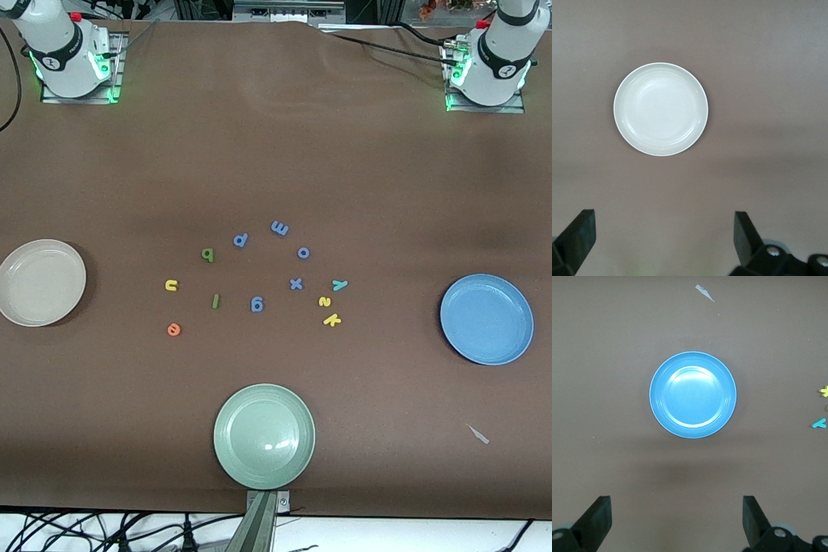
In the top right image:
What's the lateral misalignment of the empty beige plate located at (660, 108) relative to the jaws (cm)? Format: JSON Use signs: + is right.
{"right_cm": -3.3}
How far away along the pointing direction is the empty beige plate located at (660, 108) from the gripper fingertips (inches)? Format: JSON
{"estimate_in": 14.2}
